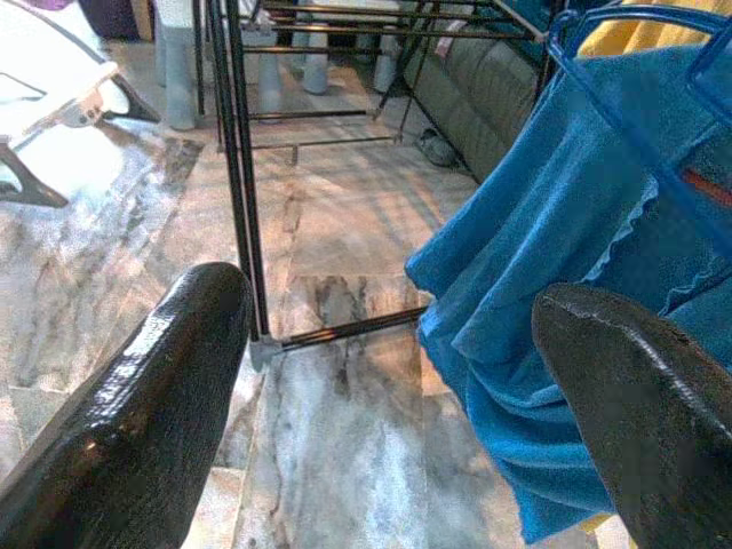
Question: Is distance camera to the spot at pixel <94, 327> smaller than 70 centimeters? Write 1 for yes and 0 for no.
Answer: 0

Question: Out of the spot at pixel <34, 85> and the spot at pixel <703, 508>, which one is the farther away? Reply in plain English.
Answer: The spot at pixel <34, 85> is further away.

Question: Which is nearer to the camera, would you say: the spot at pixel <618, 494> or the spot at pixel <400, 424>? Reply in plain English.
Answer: That's the spot at pixel <618, 494>.

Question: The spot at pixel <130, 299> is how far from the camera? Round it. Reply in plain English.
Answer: The camera is 91 centimeters from the spot at pixel <130, 299>.

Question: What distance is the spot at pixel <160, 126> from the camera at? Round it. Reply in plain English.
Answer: That's 126 centimeters.

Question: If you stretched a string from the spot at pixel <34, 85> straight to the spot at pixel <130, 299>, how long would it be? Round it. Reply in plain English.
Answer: Best guess: 78 centimeters.

